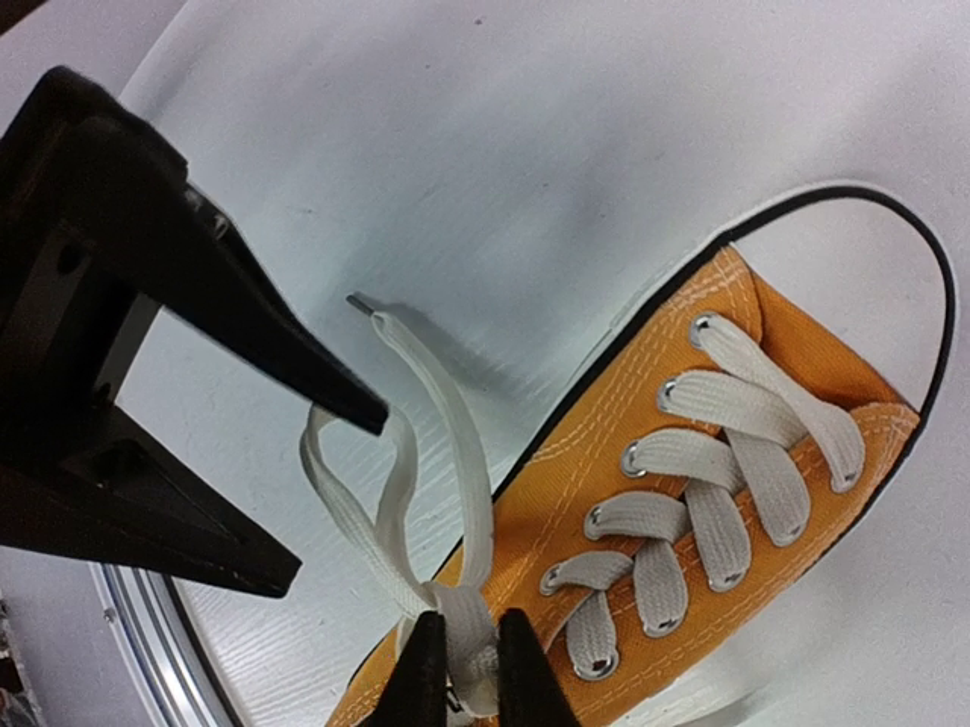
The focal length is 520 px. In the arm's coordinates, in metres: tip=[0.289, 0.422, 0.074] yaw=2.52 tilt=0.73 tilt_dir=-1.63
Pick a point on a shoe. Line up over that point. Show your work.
Shoe: pixel (752, 409)
Spot straight below the gripper: (485, 625)
Error right in the picture ≈ 0.050 m
Error up in the picture ≈ 0.042 m
Picture right, in the arm's axes = (cos(yaw), sin(yaw)) = (cos(2.52), sin(2.52)) = (-0.813, 0.582)
Picture up, in the arm's axes = (-sin(yaw), cos(yaw)) = (-0.582, -0.813)
Move = error right × picture right + error up × picture up = 0.050 × (-0.813, 0.582) + 0.042 × (-0.582, -0.813) = (-0.065, -0.005) m
Target = tip + move = (0.289, 0.422) + (-0.065, -0.005) = (0.224, 0.417) m
Length of the move = √((-0.065)² + (-0.005)²) = 0.065 m
Lined up to begin with (within 0.02 m)? 0.065 ≥ 0.02, so no
